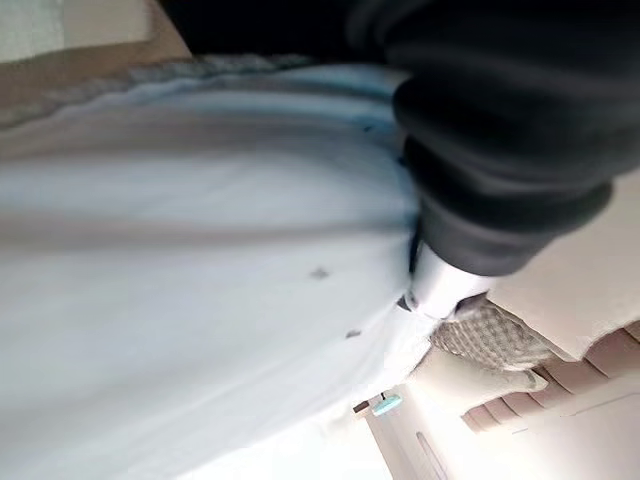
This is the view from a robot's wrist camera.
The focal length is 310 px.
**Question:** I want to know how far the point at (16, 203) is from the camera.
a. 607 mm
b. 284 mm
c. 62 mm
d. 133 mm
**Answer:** d

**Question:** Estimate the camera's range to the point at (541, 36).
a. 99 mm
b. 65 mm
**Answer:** a

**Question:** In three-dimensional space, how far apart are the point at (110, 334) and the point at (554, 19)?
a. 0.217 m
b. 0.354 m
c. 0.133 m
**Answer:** a

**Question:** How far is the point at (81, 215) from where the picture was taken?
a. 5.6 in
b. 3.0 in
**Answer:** a

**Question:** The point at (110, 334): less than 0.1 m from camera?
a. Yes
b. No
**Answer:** b

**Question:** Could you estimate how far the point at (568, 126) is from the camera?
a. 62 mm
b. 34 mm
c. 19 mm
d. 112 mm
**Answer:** d

